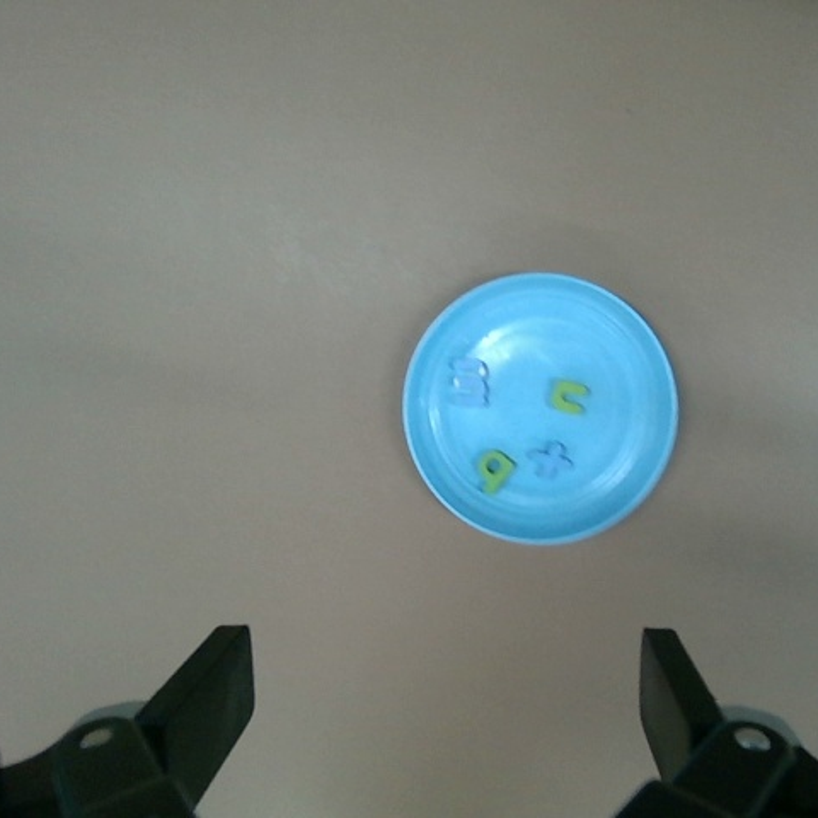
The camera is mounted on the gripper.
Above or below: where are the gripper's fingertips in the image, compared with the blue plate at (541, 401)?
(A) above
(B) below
B
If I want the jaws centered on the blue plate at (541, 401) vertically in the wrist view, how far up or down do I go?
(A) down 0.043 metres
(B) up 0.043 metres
B
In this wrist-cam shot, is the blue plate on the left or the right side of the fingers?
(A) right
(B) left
A
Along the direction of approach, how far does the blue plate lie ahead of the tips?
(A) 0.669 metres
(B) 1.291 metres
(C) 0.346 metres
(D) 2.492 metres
C
